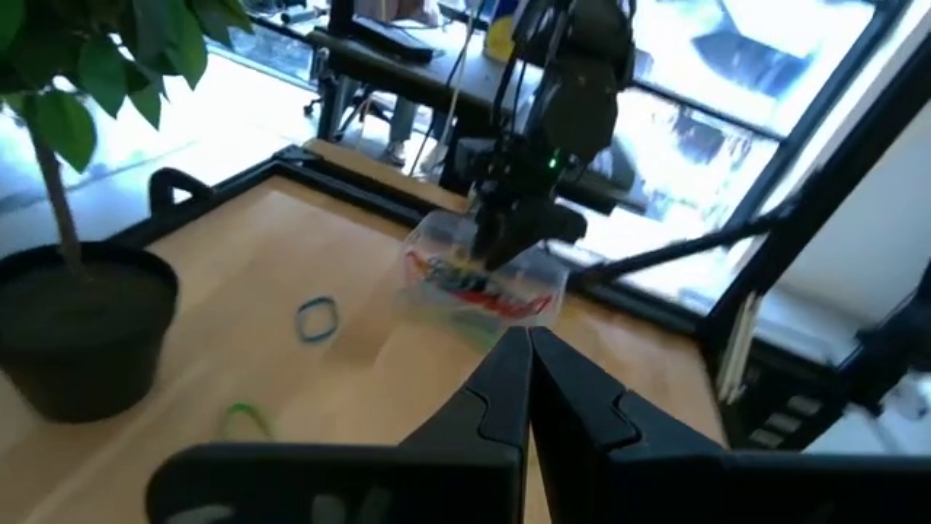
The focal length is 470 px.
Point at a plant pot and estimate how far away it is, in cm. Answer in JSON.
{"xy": [85, 322], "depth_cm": 32.7}
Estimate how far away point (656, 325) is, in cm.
73.4
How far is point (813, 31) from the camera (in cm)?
279.1
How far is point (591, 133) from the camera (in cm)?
45.7
